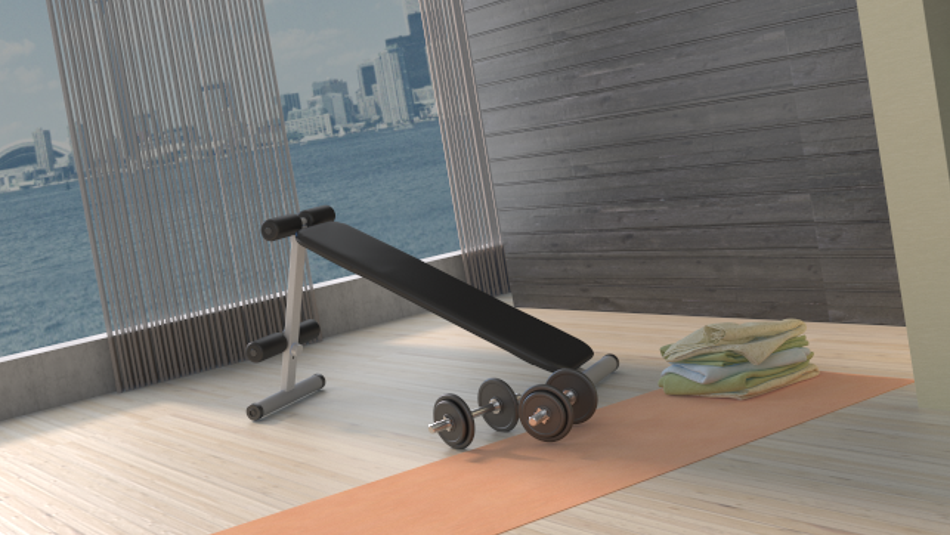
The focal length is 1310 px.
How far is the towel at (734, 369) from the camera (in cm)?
421.8
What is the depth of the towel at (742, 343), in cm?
420.7
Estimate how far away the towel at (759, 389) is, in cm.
419.9
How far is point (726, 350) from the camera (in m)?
4.193
